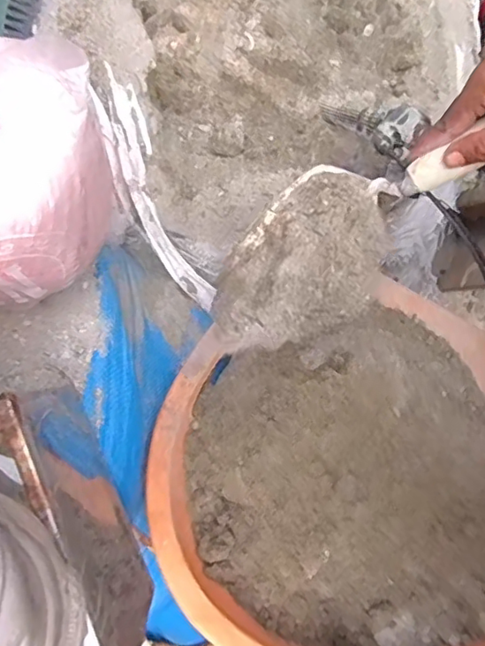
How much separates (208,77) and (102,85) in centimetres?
16.2

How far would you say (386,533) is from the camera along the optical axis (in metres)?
0.576

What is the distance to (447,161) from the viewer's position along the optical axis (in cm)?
42.2

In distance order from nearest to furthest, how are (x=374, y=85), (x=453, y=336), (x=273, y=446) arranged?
(x=273, y=446)
(x=453, y=336)
(x=374, y=85)

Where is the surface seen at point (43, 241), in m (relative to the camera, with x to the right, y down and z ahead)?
(-0.129, -0.054, 0.367)

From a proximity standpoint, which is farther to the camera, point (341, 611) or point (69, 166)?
point (341, 611)

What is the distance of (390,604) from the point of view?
0.582 m

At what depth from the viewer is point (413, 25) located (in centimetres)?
74.8

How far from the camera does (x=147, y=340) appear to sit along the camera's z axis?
2.049ft

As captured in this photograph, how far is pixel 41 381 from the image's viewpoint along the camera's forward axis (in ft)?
1.573

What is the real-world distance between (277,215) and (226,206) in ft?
0.427

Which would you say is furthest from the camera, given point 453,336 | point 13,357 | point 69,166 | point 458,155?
point 453,336

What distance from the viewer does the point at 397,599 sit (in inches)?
23.03

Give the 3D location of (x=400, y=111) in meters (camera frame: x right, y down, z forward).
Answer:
(0.157, -0.211, 0.538)

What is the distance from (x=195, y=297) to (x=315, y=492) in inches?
10.27

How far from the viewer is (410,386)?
58.9 centimetres

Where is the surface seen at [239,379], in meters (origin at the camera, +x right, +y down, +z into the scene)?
(-0.003, 0.058, 0.612)

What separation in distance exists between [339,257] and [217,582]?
0.343m

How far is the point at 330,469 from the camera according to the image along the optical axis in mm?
558

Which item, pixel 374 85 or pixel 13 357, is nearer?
pixel 13 357

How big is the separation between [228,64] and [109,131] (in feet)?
0.613

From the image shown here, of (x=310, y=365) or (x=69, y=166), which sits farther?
(x=310, y=365)

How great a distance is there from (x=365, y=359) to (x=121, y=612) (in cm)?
30.2
